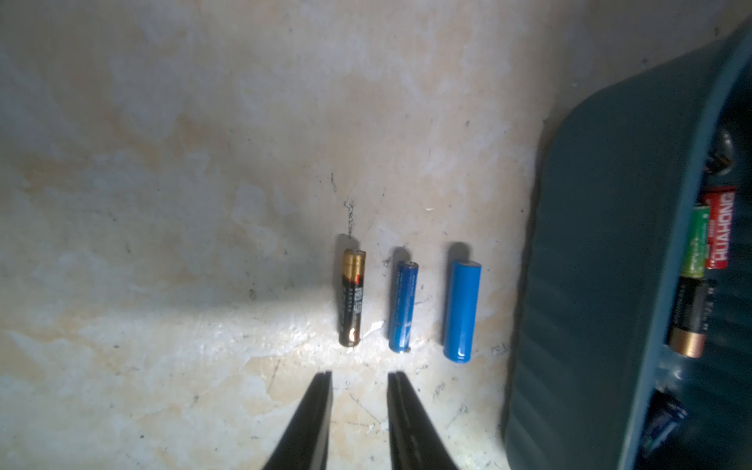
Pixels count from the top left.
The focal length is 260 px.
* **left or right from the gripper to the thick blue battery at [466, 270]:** right
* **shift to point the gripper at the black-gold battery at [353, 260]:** left 0.7 cm, up 2.5 cm
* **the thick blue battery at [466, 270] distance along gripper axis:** 4.4 cm
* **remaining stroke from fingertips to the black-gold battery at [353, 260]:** 3.8 cm
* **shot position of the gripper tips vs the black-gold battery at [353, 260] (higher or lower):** lower
